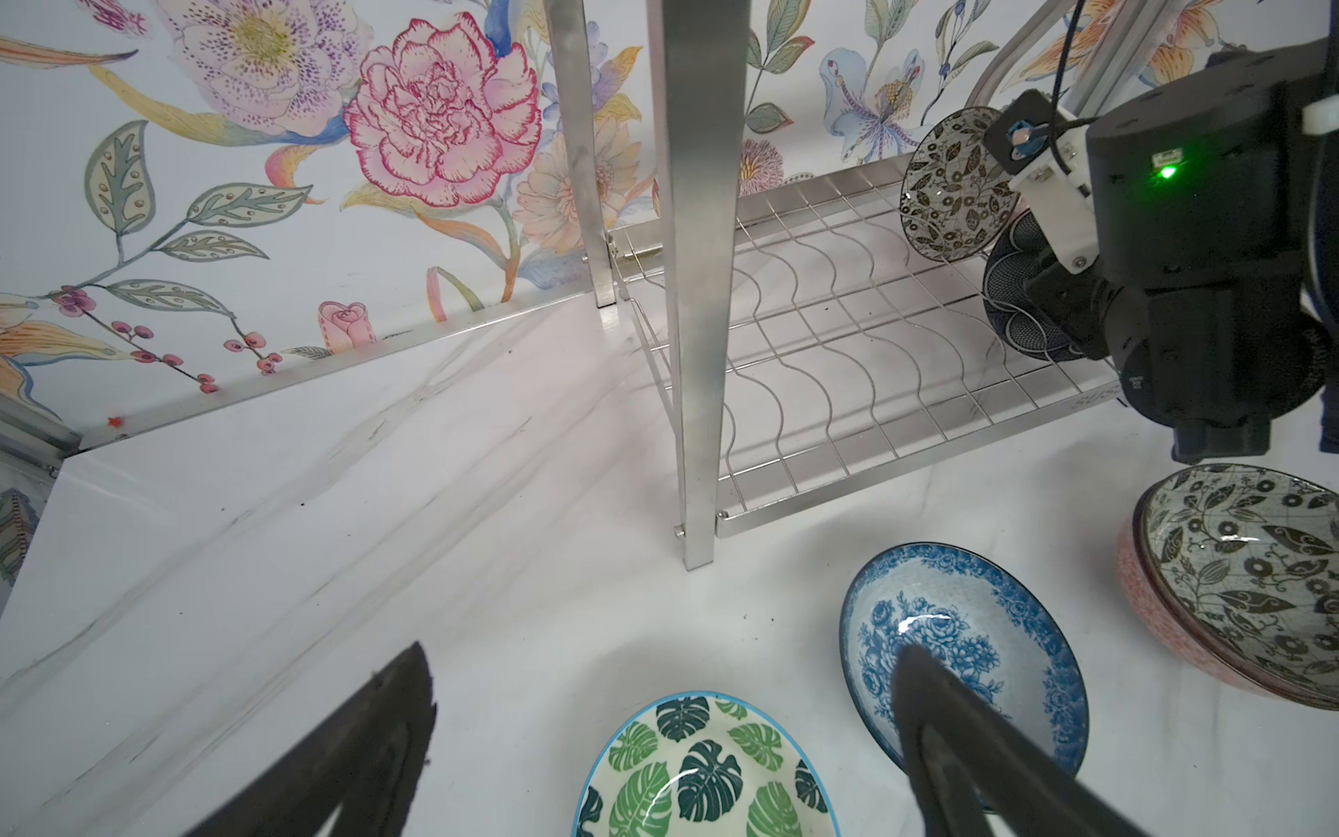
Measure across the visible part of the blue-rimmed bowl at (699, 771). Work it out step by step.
Real size ≈ 10.6 cm
Edges: (595, 764), (811, 764)
Size in the image = 811 − 595 = 216 px
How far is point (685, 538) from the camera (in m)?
0.290
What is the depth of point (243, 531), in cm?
36.9
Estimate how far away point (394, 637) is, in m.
0.321
